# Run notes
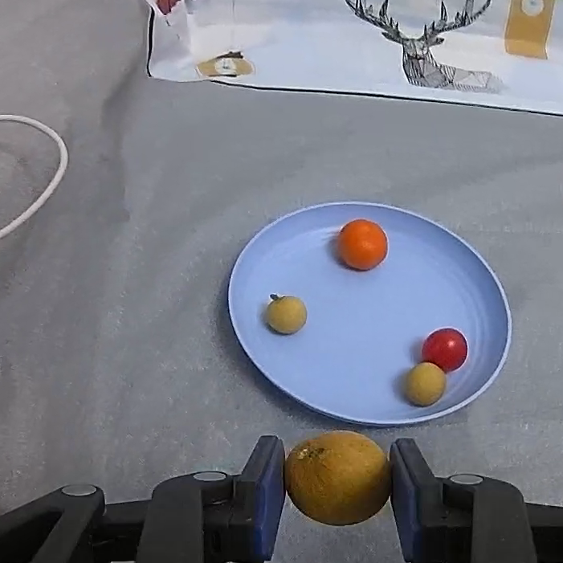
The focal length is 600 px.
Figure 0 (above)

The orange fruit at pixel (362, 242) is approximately forty millimetres in width.
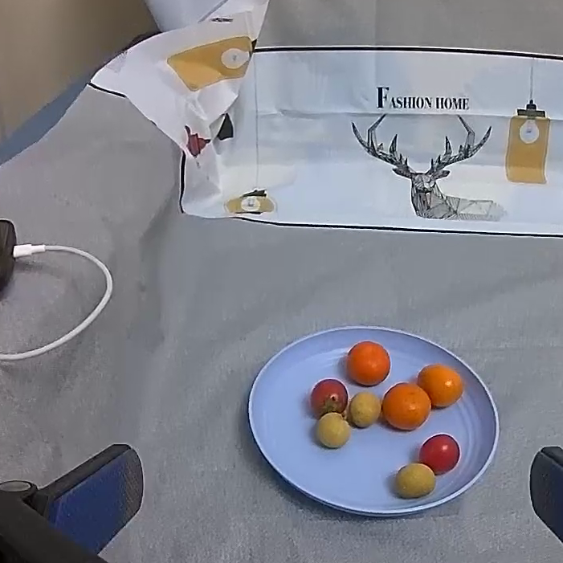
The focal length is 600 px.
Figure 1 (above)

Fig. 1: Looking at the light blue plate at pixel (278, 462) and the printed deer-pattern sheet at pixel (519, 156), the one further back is the printed deer-pattern sheet.
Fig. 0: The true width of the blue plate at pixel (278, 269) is one hundred ninety-nine millimetres.
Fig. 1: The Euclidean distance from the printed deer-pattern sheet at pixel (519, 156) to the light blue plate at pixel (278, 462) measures five hundred eighty-five millimetres.
